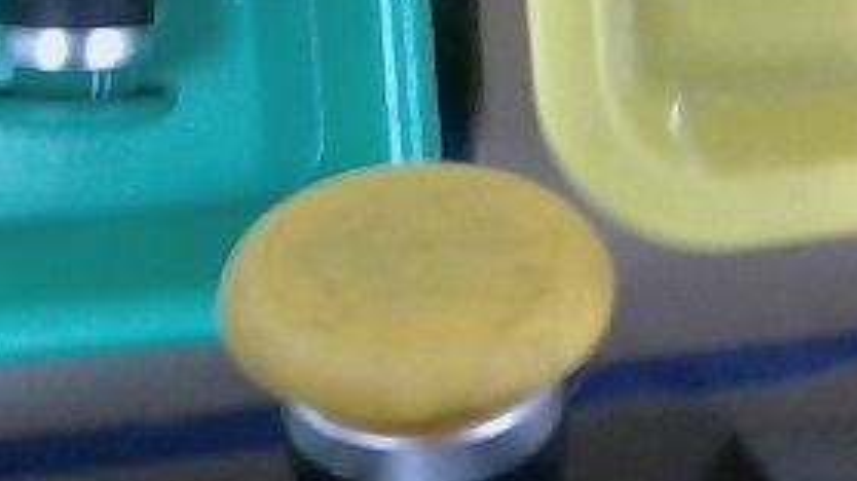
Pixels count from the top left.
As far as I can tell, the yellow-capped button @ <408, 300> is 14.0 centimeters from the camera.
A gripper closing on the yellow-capped button @ <408, 300> needs an opening of about 3.9 centimeters.
